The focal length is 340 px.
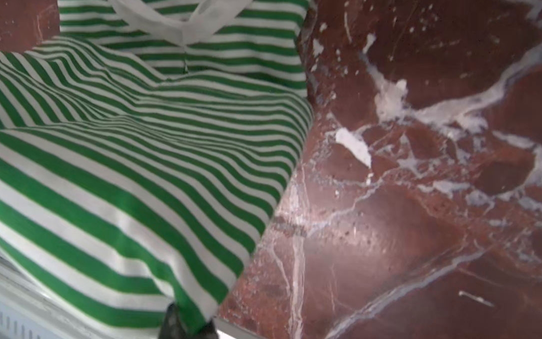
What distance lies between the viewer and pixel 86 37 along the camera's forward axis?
219 mm

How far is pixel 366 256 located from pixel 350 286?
0.023 m

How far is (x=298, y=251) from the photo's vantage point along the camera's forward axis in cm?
25.4

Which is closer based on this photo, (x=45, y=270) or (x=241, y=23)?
(x=45, y=270)

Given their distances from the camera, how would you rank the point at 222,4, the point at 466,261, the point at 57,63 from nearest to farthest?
the point at 57,63 → the point at 222,4 → the point at 466,261

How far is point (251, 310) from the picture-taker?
0.896ft

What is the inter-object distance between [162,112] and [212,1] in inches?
3.15

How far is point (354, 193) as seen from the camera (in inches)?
9.35

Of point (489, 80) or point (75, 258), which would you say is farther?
point (489, 80)

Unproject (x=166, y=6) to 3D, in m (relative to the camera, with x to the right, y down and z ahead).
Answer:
(-0.071, -0.106, 0.215)

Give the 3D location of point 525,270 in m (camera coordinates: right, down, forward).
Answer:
(0.132, 0.048, 0.234)

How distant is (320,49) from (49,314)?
34.1 centimetres

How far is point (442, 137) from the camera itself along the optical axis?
8.71 inches

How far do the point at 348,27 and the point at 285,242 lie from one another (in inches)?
5.46

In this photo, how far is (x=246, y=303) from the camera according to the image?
0.895 feet

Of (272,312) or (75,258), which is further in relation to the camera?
(272,312)

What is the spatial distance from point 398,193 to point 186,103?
13.8 cm

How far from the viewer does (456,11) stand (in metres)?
0.202

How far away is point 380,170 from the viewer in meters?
0.231

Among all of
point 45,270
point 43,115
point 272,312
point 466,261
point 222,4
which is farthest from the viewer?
point 272,312

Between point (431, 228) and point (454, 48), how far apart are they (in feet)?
0.319

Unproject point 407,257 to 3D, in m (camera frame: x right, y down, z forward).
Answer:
(0.078, 0.048, 0.243)

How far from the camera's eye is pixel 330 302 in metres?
0.260
